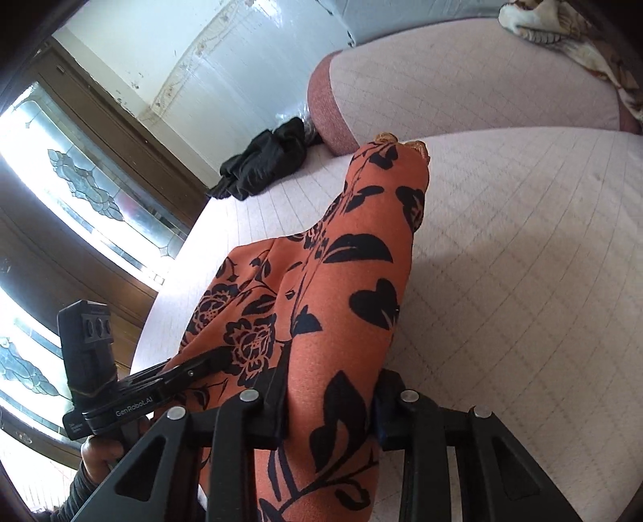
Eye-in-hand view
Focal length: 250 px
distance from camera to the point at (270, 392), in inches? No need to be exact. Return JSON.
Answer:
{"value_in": 3}
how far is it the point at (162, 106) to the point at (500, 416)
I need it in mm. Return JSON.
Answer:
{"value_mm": 1431}
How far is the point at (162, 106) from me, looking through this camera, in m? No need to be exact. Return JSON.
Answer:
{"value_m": 0.75}
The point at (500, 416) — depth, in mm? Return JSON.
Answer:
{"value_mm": 133}
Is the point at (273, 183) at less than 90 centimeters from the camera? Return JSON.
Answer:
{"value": true}
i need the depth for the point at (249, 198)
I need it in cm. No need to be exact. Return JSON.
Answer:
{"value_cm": 59}
